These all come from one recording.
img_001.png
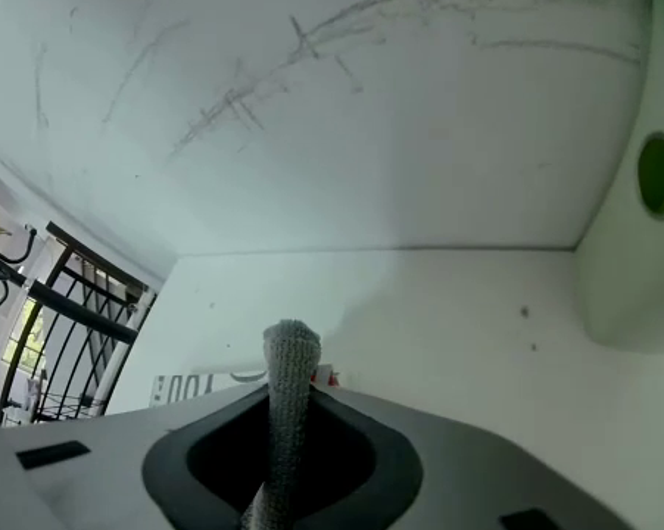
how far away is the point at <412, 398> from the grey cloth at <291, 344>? That's roughly 3.1 inches.
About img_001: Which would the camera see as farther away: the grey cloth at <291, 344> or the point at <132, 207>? That's the point at <132, 207>.
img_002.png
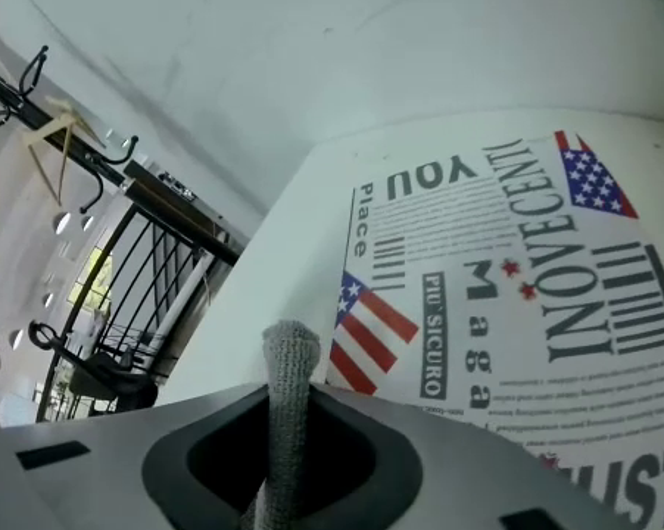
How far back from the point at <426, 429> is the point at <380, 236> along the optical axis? The point at <380, 236> is farther by 3.2 inches.
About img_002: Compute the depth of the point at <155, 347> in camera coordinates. Close to 72.3 inches.
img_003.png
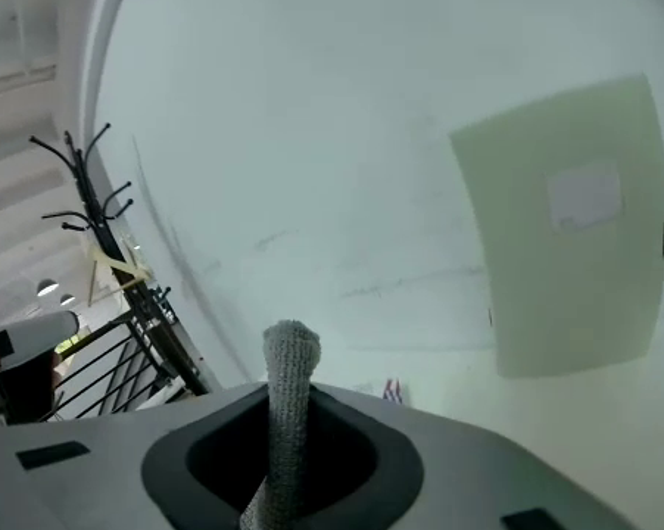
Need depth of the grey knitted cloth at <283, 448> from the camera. It's roughly 3.0 inches from the lens.
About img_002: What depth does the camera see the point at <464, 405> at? I'd estimate 3.0 inches.
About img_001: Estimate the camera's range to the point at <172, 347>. Around 8.2 inches.
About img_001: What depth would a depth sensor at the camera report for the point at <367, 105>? I'd say 3.5 inches.
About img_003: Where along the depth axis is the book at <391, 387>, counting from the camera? That's 11.8 inches.
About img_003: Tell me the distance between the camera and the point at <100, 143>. About 29.6 inches.
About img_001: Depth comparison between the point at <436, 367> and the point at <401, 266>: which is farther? Probably the point at <401, 266>.
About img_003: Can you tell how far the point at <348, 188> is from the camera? Looks like 13.7 inches.
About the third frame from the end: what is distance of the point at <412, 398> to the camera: Roughly 4.4 inches from the viewpoint.
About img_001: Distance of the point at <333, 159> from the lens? The depth is 4.7 inches.
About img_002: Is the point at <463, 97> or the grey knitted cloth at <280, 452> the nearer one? The grey knitted cloth at <280, 452>.
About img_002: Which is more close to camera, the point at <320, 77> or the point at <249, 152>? The point at <320, 77>, it seems.
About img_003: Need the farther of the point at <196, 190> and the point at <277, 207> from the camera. I think the point at <196, 190>.
